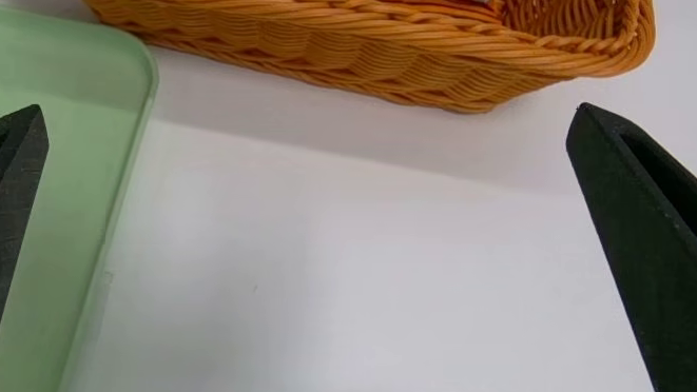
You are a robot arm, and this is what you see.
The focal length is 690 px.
proximity winner the orange basket at (x=305, y=21) vs pixel (x=494, y=6) = orange basket at (x=305, y=21)
pixel (x=671, y=336) ↔ pixel (x=494, y=6) distance (inches) = 13.2
farther one between pixel (x=379, y=6) and pixel (x=411, y=242) = pixel (x=411, y=242)
pixel (x=671, y=336) depth estimate (inches) = 3.8
distance camera to pixel (x=517, y=334) (inches) = 12.8
pixel (x=337, y=388) distance from lens (inches) = 11.6
pixel (x=469, y=98) distance from viewpoint (inches) = 14.0
range pixel (x=411, y=242) to the orange basket at (x=305, y=21) (inches) = 4.7
